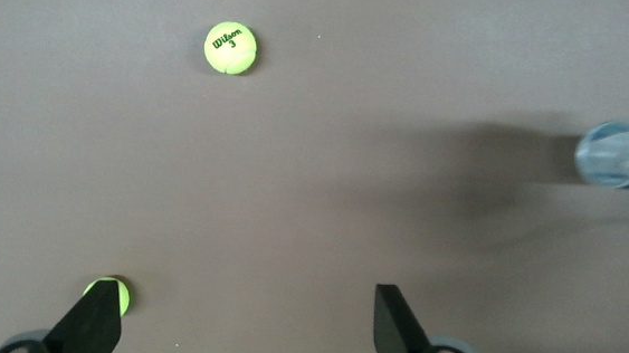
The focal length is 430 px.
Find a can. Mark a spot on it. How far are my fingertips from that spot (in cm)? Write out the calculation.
Where the fingertips would meet: pixel (247, 308), depth ≈ 16.4 cm
Can: pixel (604, 154), depth ≈ 55.8 cm
Ahead = object depth − fingertip depth = 55.8 − 16.4 = 39.4 cm
Right of the fingertips ≈ 43.9 cm
Down from the fingertips ≈ -4.9 cm
Distance = √(ahead² + right² + down²) = √(39.4² + 43.9² + (-4.9)²) = 59.2 cm
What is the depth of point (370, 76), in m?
0.620
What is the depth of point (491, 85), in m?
0.618
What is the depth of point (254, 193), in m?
0.653
